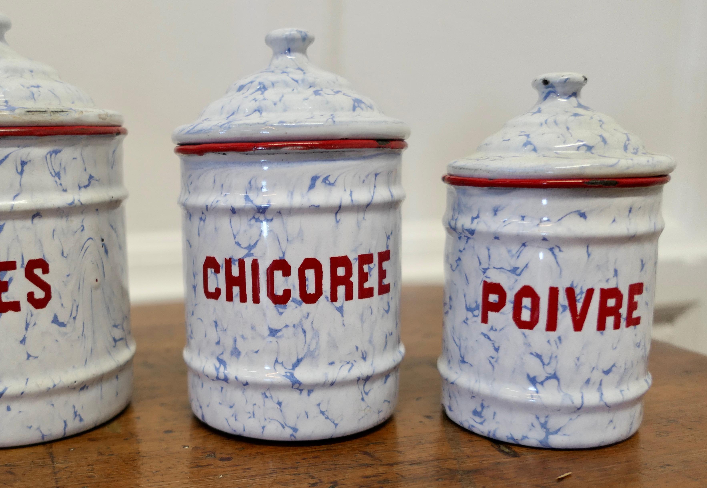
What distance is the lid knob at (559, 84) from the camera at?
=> 35.1 cm
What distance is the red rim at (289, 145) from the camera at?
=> 33.2 cm
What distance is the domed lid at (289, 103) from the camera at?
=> 33.9 cm
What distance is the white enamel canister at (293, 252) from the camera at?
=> 33.8 cm
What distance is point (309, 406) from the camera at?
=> 34.7 cm
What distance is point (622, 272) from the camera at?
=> 34.0 cm
